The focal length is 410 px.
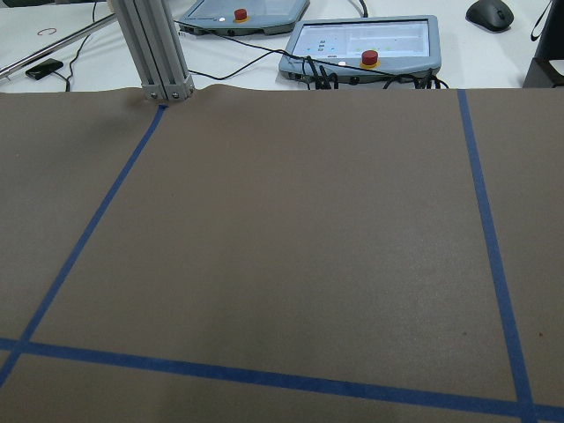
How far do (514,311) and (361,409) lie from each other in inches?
5.70

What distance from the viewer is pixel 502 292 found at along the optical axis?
33.2 centimetres

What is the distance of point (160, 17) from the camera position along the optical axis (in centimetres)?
50.1

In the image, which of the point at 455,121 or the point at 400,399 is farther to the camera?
the point at 455,121

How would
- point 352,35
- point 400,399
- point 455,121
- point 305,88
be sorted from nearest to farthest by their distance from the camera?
1. point 400,399
2. point 455,121
3. point 305,88
4. point 352,35

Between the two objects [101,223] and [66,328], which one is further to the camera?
[101,223]

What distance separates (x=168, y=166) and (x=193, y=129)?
72mm

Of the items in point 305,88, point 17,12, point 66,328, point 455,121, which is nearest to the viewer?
point 66,328

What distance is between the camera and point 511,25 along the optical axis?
845 millimetres

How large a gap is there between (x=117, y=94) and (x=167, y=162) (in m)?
0.20

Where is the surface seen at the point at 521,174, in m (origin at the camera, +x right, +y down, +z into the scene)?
(0.245, -0.036, 0.416)

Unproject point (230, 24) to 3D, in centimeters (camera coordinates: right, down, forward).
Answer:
(-12.0, -43.0, 94.1)

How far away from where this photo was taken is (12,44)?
3.545ft

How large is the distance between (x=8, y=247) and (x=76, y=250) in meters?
0.08

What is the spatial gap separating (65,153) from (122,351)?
312 millimetres

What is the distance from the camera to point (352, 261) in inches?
14.50

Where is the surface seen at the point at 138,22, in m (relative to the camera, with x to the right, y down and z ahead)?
(-0.179, -0.235, 0.507)

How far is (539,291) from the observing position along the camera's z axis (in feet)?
1.08

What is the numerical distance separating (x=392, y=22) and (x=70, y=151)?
2.217ft

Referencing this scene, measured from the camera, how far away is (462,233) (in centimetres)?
37.6

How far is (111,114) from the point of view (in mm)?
585

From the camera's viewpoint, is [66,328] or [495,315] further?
[66,328]

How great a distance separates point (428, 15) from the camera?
2.751 feet
